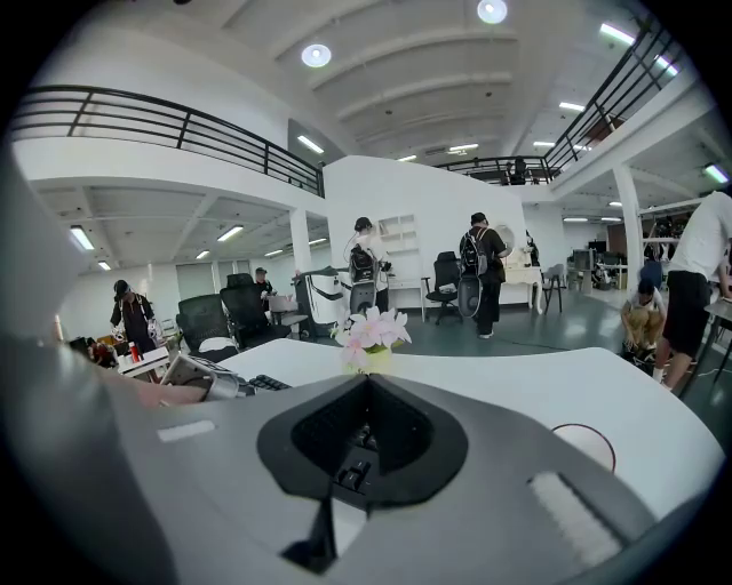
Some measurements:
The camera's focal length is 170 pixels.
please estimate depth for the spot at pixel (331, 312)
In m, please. 2.54 m
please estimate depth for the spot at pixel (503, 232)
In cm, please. 237 cm
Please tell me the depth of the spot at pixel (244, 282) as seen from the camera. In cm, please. 177 cm
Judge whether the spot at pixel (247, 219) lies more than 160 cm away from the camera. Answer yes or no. yes
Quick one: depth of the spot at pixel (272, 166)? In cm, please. 247 cm
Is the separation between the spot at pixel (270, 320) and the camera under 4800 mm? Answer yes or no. yes
